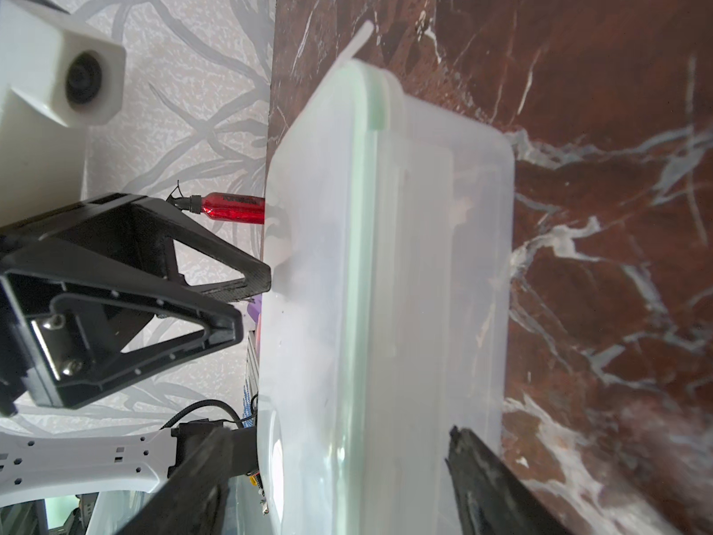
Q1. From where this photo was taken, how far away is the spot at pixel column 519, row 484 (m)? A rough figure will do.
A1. 0.07

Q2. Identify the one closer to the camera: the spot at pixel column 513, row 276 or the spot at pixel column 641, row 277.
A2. spot at pixel column 641, row 277

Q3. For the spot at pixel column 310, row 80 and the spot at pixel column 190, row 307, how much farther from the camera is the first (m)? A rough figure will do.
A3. 0.24

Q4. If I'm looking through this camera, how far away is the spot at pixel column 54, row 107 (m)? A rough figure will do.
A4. 0.10

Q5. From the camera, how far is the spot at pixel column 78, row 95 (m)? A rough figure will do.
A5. 0.11

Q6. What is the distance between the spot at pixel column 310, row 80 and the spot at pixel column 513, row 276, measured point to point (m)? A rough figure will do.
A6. 0.34

